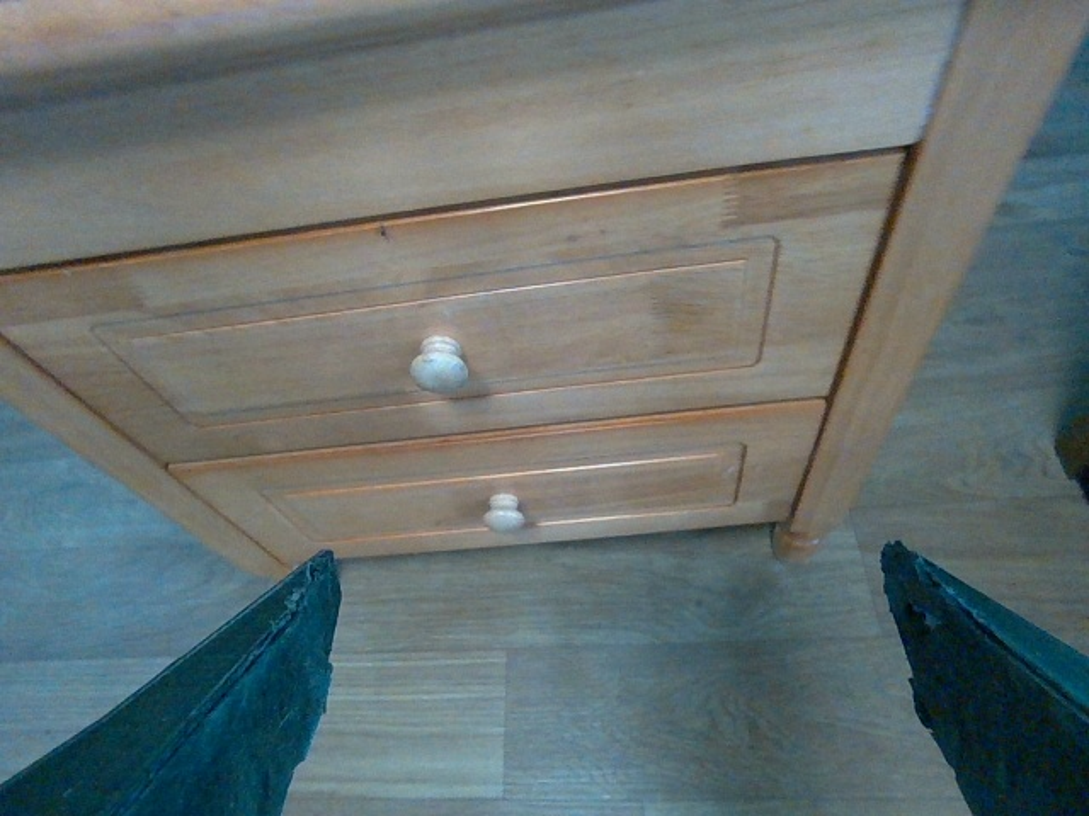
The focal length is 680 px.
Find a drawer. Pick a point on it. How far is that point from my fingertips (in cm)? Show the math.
Where the fingertips would meet: pixel (598, 567), depth ≈ 10.0 cm
Drawer: pixel (705, 468), depth ≈ 41.4 cm
Ahead = object depth - fingertip depth = 41.4 - 10.0 = 31.4 cm
Right of the fingertips ≈ 9.0 cm
Down from the fingertips ≈ 1.0 cm
Distance = √(ahead² + right² + down²) = √(31.4² + 9.0² + 1.0²) = 32.7 cm
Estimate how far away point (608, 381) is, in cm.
33.7
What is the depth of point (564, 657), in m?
0.548
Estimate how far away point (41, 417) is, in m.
0.337
